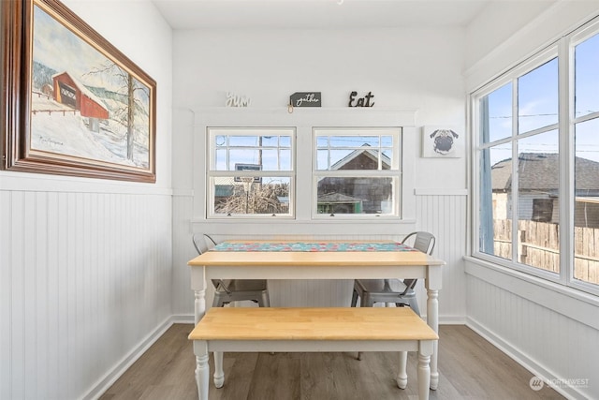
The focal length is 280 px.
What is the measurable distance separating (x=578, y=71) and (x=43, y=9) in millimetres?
3124

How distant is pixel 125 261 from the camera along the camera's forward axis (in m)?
2.10

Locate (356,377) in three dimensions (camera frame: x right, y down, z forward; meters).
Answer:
(0.40, 1.25, 1.96)

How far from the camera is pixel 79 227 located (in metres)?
1.65

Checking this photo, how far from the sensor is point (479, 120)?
2803 mm

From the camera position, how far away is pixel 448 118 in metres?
2.87

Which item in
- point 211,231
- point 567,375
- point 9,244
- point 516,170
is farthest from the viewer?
point 211,231

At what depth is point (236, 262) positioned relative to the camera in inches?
68.7

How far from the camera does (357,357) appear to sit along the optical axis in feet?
7.23

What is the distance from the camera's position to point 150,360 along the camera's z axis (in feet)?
7.20

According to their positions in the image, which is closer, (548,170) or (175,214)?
(548,170)

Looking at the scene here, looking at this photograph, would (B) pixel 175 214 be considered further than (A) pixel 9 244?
Yes

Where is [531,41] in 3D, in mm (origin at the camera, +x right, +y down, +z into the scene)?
(1735, -1185, 2092)

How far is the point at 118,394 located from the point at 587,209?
3208 mm

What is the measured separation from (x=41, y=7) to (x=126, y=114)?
0.79 m

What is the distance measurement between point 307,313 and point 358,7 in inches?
104

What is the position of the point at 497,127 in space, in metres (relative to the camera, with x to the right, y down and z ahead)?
(1.81, -0.66, 2.55)

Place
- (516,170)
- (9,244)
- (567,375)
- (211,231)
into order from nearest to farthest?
(9,244) → (567,375) → (516,170) → (211,231)

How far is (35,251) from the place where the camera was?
4.51 feet

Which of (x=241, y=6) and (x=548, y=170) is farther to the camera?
(x=241, y=6)

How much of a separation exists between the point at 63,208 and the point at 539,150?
3182 millimetres

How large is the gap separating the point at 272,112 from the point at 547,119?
2227 millimetres

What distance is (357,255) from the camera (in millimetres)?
1992
